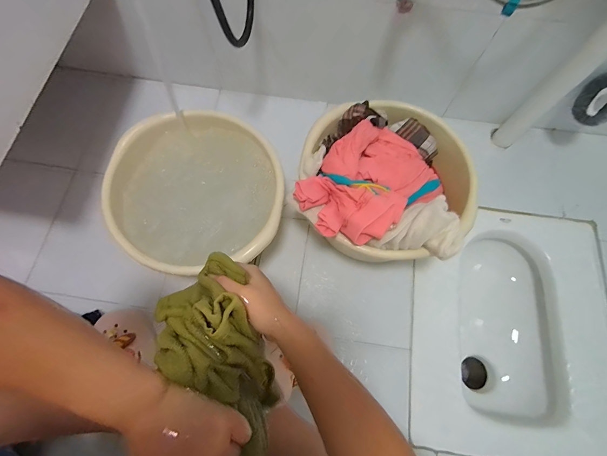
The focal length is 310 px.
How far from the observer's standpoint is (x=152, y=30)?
0.78m

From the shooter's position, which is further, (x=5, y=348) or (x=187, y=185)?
(x=187, y=185)

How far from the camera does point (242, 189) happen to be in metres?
0.62

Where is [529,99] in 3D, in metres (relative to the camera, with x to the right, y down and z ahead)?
(0.514, -0.293, 0.709)

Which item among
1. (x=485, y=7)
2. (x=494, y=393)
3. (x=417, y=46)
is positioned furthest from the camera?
(x=494, y=393)

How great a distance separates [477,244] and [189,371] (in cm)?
72.2

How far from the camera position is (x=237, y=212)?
0.60 metres

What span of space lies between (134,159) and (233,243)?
0.27 meters

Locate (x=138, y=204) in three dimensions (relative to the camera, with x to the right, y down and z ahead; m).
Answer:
(-0.332, -0.047, 0.628)

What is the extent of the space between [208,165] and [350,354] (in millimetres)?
497

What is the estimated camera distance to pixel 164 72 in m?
0.89

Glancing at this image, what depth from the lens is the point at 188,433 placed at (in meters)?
0.26

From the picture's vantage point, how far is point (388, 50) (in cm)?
67.9

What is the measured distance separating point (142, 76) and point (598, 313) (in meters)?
1.30

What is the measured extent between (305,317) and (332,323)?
0.194 feet

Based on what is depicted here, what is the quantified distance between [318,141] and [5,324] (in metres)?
0.55

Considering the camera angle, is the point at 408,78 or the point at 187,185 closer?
the point at 187,185

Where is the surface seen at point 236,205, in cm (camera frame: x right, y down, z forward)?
(-13.0, -4.4, 61.0)

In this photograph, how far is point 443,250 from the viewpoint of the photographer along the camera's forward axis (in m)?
0.50

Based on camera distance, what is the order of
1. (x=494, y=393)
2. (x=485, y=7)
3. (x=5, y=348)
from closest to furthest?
(x=5, y=348)
(x=485, y=7)
(x=494, y=393)

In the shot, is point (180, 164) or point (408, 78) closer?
point (180, 164)

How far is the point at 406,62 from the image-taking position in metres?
0.70

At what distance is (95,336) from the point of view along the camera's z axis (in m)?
0.24
